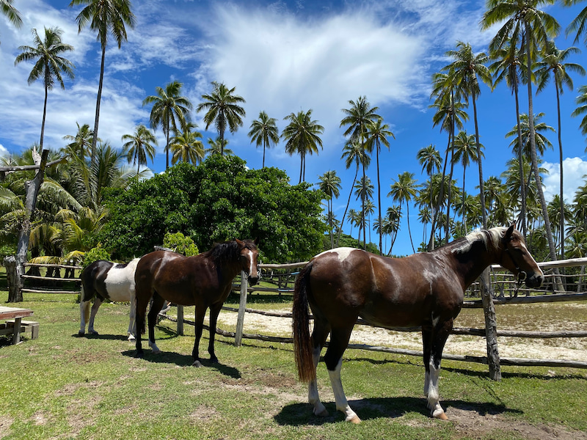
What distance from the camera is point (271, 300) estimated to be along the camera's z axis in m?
21.1

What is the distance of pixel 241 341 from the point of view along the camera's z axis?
7.29 metres

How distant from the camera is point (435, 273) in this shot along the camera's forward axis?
3.80 metres

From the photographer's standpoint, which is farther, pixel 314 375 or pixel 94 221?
pixel 94 221

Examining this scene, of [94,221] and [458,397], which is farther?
[94,221]

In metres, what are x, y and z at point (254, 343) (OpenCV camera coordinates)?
(-0.84, 2.63, 7.32)

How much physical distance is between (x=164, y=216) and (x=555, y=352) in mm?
16057

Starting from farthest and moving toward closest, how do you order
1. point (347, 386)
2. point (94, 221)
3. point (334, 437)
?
point (94, 221), point (347, 386), point (334, 437)

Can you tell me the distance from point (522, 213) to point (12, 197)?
107 ft

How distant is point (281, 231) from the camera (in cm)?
1842

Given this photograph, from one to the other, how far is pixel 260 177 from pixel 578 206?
43215mm

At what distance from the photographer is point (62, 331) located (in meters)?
7.64

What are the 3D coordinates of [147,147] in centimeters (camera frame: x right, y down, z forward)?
(-1639, -809, 3853)

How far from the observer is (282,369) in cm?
532

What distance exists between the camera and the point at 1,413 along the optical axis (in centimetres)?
334

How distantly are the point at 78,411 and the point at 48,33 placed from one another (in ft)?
105

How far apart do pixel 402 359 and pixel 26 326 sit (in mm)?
7301

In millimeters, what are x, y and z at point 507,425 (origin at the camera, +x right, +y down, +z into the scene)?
(2042, 1965, 3285)

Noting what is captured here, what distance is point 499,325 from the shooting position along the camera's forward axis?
31.2 feet

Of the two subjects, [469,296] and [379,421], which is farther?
[469,296]

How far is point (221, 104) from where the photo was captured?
3262cm

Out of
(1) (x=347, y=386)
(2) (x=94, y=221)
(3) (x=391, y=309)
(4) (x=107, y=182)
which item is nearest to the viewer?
(3) (x=391, y=309)

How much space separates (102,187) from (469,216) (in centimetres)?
5064
